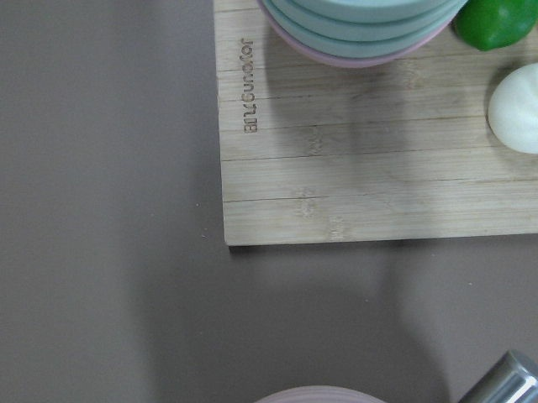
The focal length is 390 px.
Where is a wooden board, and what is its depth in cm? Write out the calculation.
Position in the image: (385, 151)
Endpoints: (219, 122), (486, 122)
Size in the image = 486 - 219 = 267 px
Physical size ≈ 19.5 cm
Depth = focal length × physical size / size in the image = 390 × 19.5 / 267 = 28.5 cm
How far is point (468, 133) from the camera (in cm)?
28.1
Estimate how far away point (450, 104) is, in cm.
28.2
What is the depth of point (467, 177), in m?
0.282
